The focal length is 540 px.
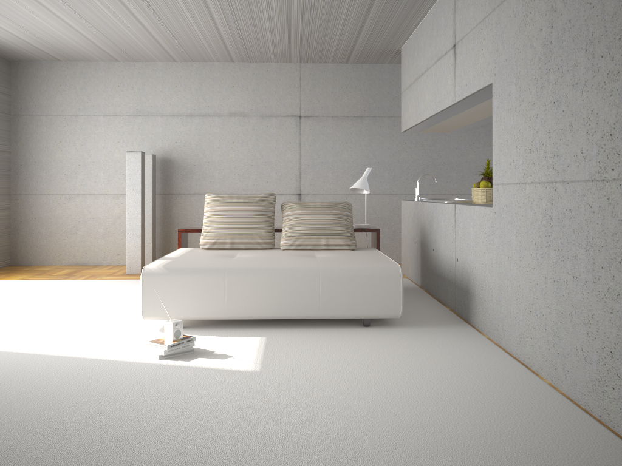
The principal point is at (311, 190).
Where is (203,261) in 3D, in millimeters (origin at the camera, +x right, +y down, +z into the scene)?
(-949, 626, 4724)

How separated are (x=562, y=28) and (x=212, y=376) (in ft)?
9.48

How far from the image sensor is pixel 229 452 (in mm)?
2319

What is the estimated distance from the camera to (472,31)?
179 inches

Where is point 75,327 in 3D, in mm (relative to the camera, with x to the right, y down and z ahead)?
(-1967, 1145, 4475)

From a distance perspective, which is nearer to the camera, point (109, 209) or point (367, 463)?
point (367, 463)

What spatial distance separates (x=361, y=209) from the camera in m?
8.41

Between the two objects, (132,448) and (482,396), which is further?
(482,396)

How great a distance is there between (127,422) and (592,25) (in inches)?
120

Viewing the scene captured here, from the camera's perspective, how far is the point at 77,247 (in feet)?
27.1

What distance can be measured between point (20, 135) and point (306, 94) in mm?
4439

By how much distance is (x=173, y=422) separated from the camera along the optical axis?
2.62 m

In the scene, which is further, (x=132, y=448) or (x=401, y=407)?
(x=401, y=407)

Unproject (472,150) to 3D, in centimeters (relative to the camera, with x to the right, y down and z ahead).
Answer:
(255, -62, 847)

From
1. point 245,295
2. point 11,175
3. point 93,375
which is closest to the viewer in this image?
point 93,375

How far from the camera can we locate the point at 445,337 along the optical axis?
13.6 feet

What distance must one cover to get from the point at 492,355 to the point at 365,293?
3.62 ft

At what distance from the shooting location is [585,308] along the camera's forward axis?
9.13 ft

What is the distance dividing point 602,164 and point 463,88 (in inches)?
90.4

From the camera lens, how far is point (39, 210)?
8.24 m

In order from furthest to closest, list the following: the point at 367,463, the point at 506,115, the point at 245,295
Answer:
the point at 245,295 → the point at 506,115 → the point at 367,463

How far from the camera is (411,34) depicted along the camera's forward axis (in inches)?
271

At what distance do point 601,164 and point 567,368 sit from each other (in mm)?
1166
